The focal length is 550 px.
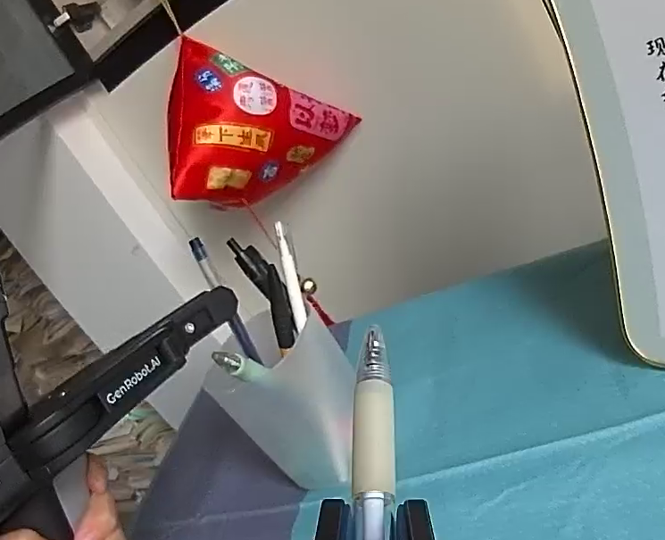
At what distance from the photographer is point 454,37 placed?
1.673 ft

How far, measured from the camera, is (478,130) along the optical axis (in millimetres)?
557

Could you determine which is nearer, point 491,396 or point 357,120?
point 491,396

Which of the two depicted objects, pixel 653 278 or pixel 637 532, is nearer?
pixel 637 532

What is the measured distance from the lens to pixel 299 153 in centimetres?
55.5

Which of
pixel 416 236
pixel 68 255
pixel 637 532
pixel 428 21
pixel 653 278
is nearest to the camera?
pixel 637 532

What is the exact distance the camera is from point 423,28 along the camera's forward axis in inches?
20.22

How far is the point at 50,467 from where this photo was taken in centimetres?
17.9

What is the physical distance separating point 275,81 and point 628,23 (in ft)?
1.382

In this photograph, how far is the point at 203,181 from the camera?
491 millimetres

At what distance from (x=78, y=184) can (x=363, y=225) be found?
0.368 m

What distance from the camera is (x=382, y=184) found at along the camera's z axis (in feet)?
2.045

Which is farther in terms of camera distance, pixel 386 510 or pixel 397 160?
pixel 397 160

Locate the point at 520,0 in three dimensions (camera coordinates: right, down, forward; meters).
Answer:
(0.174, -0.271, 0.471)

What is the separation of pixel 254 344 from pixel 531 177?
38.4cm

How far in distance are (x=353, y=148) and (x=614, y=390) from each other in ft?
1.380

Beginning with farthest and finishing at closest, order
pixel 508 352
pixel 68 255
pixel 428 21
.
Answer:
pixel 68 255 → pixel 428 21 → pixel 508 352

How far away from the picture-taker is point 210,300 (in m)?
0.286

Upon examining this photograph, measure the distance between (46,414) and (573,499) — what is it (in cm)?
22.9

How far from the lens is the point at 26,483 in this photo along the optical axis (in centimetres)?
17.6

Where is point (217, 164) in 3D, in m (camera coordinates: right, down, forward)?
(-0.105, -0.099, 0.495)

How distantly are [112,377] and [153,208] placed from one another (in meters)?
0.559

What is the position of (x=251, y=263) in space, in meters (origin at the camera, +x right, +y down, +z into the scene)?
(-0.047, -0.004, 0.316)
